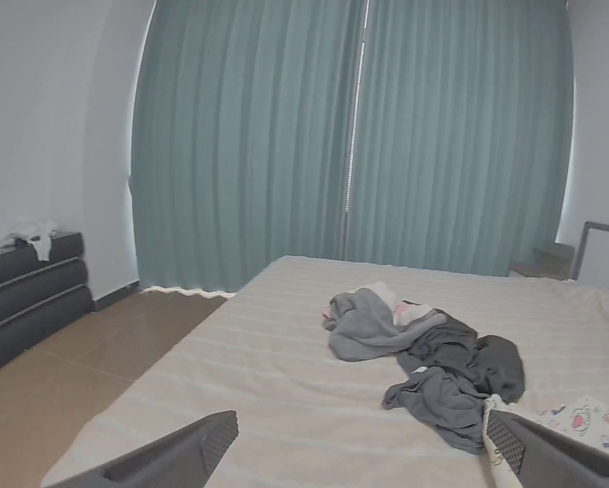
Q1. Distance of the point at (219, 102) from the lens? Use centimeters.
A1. 179.1 cm

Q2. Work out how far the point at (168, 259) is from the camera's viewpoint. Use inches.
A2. 80.6 in

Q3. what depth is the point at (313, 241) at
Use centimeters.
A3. 183.7 cm

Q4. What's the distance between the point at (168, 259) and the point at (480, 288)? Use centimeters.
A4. 213.8 cm

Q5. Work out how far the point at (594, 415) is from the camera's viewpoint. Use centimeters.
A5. 21.7 cm

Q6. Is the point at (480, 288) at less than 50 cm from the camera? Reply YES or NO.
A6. NO

